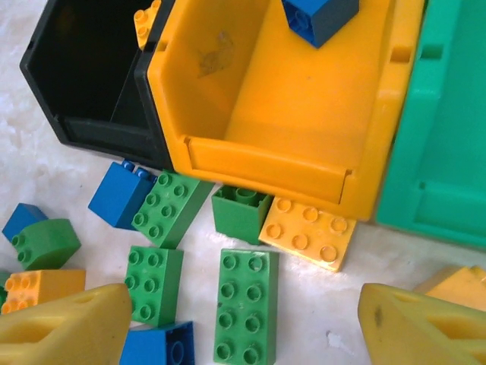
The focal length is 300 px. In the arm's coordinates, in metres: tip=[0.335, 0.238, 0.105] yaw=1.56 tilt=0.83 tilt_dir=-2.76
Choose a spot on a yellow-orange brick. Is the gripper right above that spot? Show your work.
Yellow-orange brick: pixel (29, 288)
Where the gripper would land: (305, 288)
Offset right in the picture ≈ -0.182 m
Offset up in the picture ≈ -0.001 m
Picture right, in the arm's axes = (cos(yaw), sin(yaw)) = (cos(1.56), sin(1.56)) = (0.011, 1.000)
Picture up, in the arm's axes = (-sin(yaw), cos(yaw)) = (-1.000, 0.011)
Move = offset right × picture right + offset up × picture up = -0.182 × (0.011, 1.000) + (-0.001) × (-1.000, 0.011) = (-0.001, -0.182) m
New position = tip + move = (0.335, 0.238) + (-0.001, -0.182) = (0.334, 0.056) m
Length of the move = √((-0.001)² + (-0.182)²) = 0.182 m
Lined up (within 0.02 m)? 0.182 ≥ 0.02, so no
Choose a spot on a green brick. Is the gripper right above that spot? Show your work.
Green brick: pixel (245, 336)
Where the gripper would land: (305, 288)
Offset right in the picture ≈ -0.031 m
Offset up in the picture ≈ -0.024 m
Picture right, in the arm's axes = (cos(yaw), sin(yaw)) = (cos(1.56), sin(1.56)) = (0.011, 1.000)
Picture up, in the arm's axes = (-sin(yaw), cos(yaw)) = (-1.000, 0.011)
Move = offset right × picture right + offset up × picture up = -0.031 × (0.011, 1.000) + (-0.024) × (-1.000, 0.011) = (0.024, -0.031) m
New position = tip + move = (0.335, 0.238) + (0.024, -0.031) = (0.359, 0.207) m
Length of the move = √(0.024² + (-0.031)²) = 0.039 m
Lined up (within 0.02 m)? 0.039 ≥ 0.02, so no
